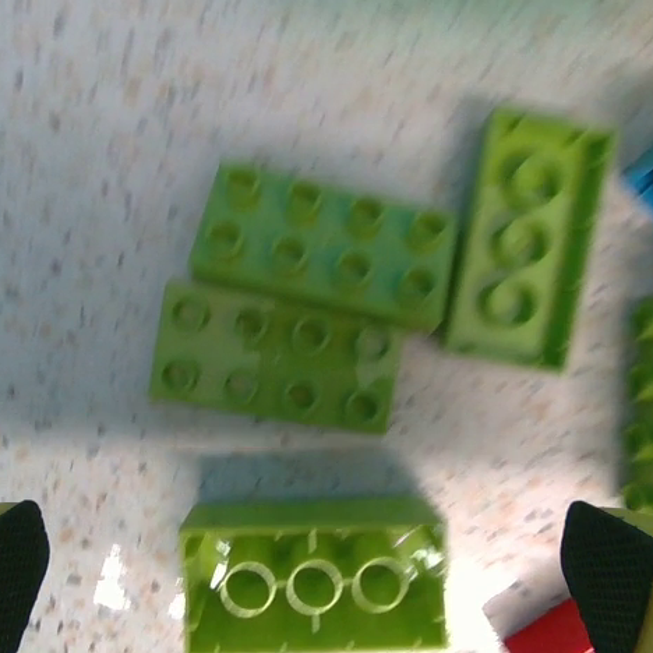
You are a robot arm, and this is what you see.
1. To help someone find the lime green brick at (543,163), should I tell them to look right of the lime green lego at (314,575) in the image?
yes
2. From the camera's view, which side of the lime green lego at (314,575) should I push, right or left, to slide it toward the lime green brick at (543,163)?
left
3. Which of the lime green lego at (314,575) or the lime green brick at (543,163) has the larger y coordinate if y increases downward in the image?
the lime green lego
